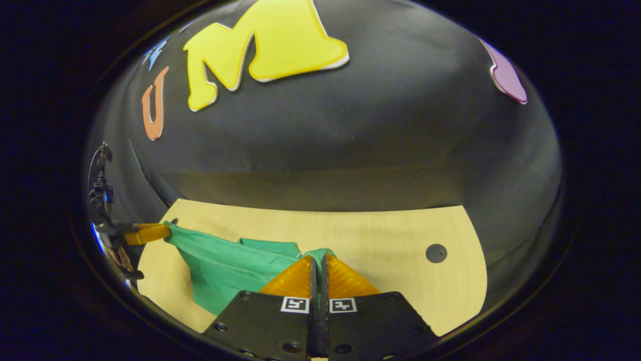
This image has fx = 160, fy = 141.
At what distance from the camera does the spot at column 208, row 231 appear? Use metres. Format: JSON -> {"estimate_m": 0.384}
Out of the spot at column 351, row 209 and the spot at column 439, row 190, which is closer in? Format: JSON -> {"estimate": "spot at column 439, row 190"}
The spot at column 307, row 212 is how far from the camera? Use metres. Format: JSON -> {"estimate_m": 0.425}
How far would I have to move to get from the spot at column 208, row 231 to the spot at column 351, row 209 in a straight line? Use metres. Format: JSON -> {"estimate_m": 0.434}
From the camera's point of view, is the spot at column 302, row 184 or the spot at column 420, row 154 farther away? Format: JSON -> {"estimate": "spot at column 302, row 184"}
Estimate how far from the lens the spot at column 319, row 267 is. Use metres. Format: JSON -> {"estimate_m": 0.116}
